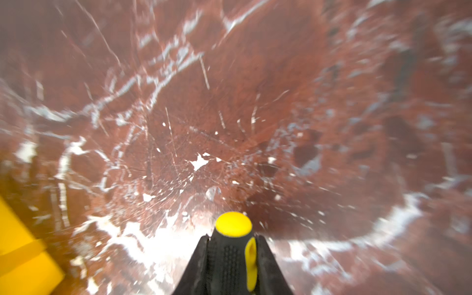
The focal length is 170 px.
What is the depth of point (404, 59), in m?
0.099
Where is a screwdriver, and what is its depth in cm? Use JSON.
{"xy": [233, 225], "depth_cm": 7.9}
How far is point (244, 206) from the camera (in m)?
0.119
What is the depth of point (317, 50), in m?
0.106
